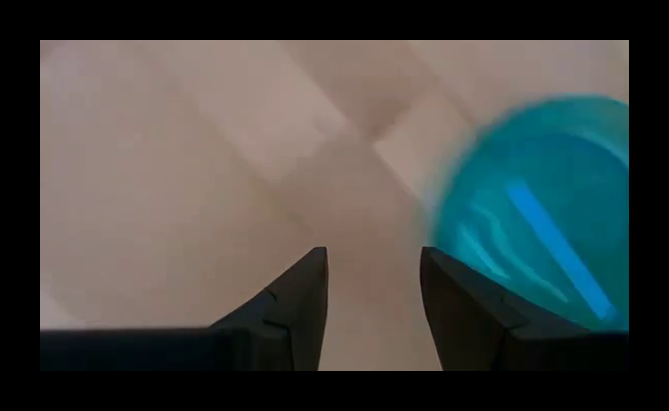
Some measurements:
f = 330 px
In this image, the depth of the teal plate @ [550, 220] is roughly one hundred sixty-three millimetres.
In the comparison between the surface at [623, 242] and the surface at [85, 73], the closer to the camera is the surface at [85, 73].
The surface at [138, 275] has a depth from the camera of one hundred forty-three millimetres.
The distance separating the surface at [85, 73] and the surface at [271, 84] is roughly seventy-five millimetres.
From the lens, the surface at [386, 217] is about one hundred fifty-five millimetres away.
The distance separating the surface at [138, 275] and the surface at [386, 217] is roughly one hundred eleven millimetres.
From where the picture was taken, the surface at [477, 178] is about one hundred fifty-nine millimetres away.
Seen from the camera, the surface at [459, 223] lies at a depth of one hundred fifty-eight millimetres.
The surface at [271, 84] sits one hundred forty-seven millimetres from the camera.
